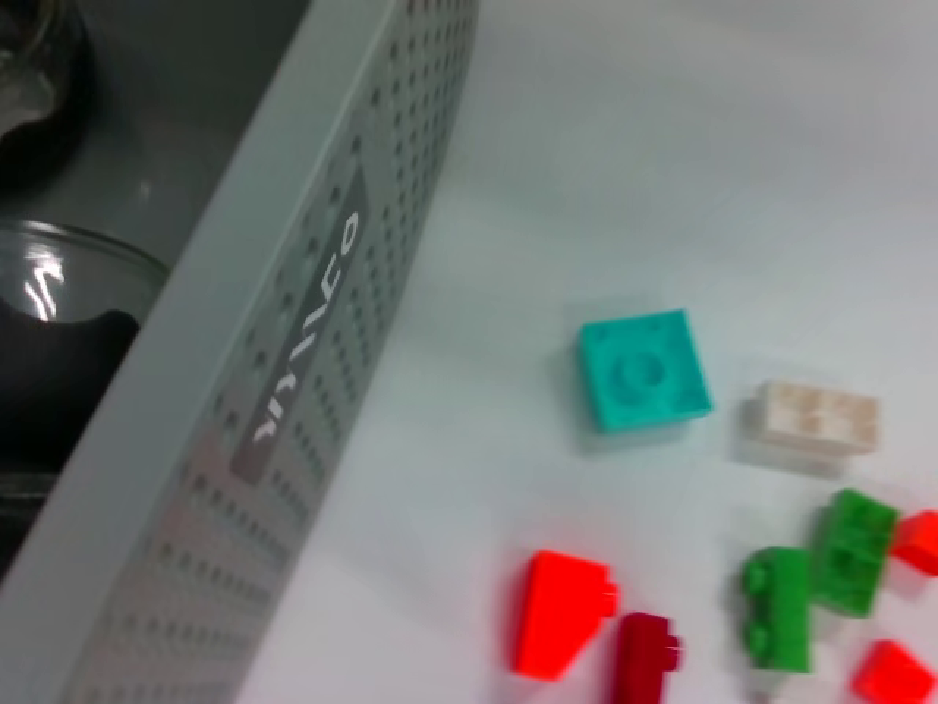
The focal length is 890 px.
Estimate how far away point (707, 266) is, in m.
0.280
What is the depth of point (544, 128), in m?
0.292
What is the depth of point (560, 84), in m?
0.298
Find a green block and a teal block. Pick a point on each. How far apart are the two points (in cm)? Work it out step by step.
Green block: at (777, 572), depth ≈ 23.5 cm
Teal block: at (642, 373), depth ≈ 25.9 cm
Offset across the image ≈ 6.0 cm
Depth offset = 25.9 − 23.5 = 2.4 cm
Total distance = √(offset across the image² + depth offset²) = √(6.0² + 2.4²) = 6.5 cm
